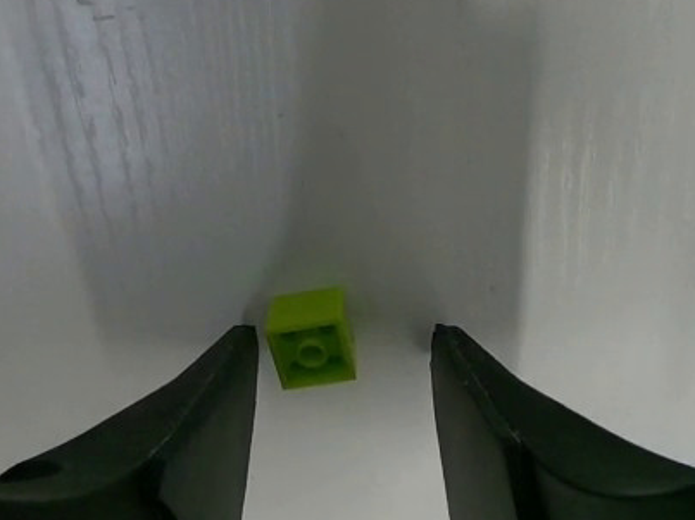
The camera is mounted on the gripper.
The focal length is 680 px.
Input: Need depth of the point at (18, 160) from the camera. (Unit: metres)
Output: 0.131 m
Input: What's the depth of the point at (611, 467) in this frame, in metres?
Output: 0.073 m
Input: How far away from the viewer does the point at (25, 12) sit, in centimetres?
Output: 11.8 cm
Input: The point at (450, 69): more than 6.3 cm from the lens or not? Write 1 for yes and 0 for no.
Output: 1
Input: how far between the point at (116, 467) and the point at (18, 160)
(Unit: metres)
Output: 0.079 m
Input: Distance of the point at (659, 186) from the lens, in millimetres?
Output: 134 mm
